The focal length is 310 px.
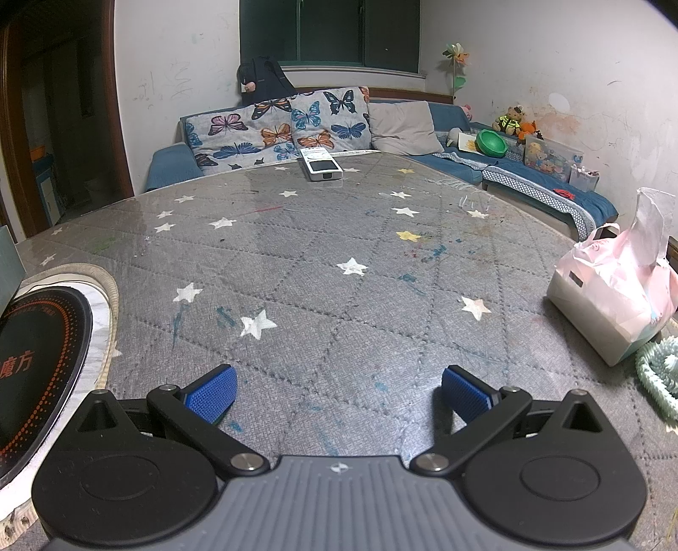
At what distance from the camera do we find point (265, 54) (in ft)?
6.739

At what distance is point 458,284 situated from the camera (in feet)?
0.711

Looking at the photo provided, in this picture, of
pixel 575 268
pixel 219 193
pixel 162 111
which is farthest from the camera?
pixel 162 111

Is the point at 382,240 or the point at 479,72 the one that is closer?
the point at 382,240

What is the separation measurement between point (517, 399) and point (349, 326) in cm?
11.6

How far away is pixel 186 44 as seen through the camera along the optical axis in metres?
1.268

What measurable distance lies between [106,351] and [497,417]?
21.4 centimetres

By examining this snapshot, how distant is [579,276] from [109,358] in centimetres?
30.8

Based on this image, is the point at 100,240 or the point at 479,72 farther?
the point at 479,72

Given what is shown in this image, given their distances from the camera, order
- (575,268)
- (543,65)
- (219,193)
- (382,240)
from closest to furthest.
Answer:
(575,268) < (382,240) < (219,193) < (543,65)

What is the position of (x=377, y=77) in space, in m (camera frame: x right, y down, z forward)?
(0.364, -2.020, 2.455)

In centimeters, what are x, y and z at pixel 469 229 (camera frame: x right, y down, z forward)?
(13.1, -6.3, 29.3)

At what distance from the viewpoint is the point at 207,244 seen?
0.263 metres

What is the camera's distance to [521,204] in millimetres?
1585

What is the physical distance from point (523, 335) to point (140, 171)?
2085mm

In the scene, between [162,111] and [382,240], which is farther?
[162,111]

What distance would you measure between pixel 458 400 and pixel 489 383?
0.045 metres

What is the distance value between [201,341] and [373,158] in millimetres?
443

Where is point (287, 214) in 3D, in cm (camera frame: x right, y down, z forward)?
(-5.2, -7.9, 31.2)

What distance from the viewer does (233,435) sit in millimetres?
124

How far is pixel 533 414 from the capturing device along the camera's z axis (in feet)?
0.241

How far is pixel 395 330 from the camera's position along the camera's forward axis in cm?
17.9

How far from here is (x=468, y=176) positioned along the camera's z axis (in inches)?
70.21
